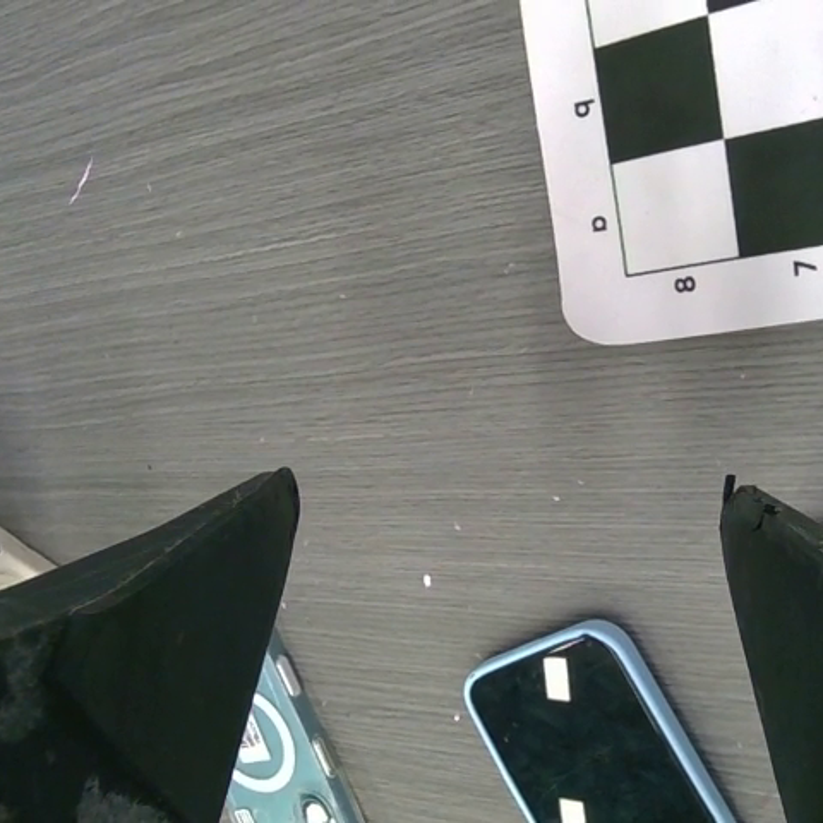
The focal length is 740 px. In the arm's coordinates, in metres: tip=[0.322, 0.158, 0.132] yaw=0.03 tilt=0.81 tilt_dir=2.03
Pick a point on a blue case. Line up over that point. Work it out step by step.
Blue case: at (597, 630)
Where the gripper would land: (649, 410)
Gap right in the picture ≈ -0.014 m
Gap up in the picture ≈ -0.082 m
Picture right, in the arm's axes = (cos(yaw), sin(yaw)) = (cos(0.03), sin(0.03)) = (1.000, 0.030)
Picture up, in the arm's axes = (-sin(yaw), cos(yaw)) = (-0.030, 1.000)
Move = gap right × picture right + gap up × picture up = -0.014 × (1.000, 0.030) + (-0.082) × (-0.030, 1.000) = (-0.012, -0.082) m
Goal = tip + move = (0.322, 0.158) + (-0.012, -0.082) = (0.310, 0.076) m
Distance to move = √((-0.012)² + (-0.082)²) = 0.083 m
Lined up to begin with (within 0.02 m)? 0.083 ≥ 0.02, so no
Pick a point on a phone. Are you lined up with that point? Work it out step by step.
Phone: at (571, 715)
Where the gripper would land: (649, 410)
Gap right in the picture ≈ -0.024 m
Gap up in the picture ≈ -0.118 m
Picture right, in the arm's axes = (cos(yaw), sin(yaw)) = (cos(0.03), sin(0.03)) = (1.000, 0.030)
Picture up, in the arm's axes = (-sin(yaw), cos(yaw)) = (-0.030, 1.000)
Move = gap right × picture right + gap up × picture up = -0.024 × (1.000, 0.030) + (-0.118) × (-0.030, 1.000) = (-0.020, -0.119) m
Goal = tip + move = (0.322, 0.158) + (-0.020, -0.119) = (0.302, 0.039) m
Distance to move = √((-0.020)² + (-0.119)²) = 0.121 m
Lined up (within 0.02 m)? 0.121 ≥ 0.02, so no
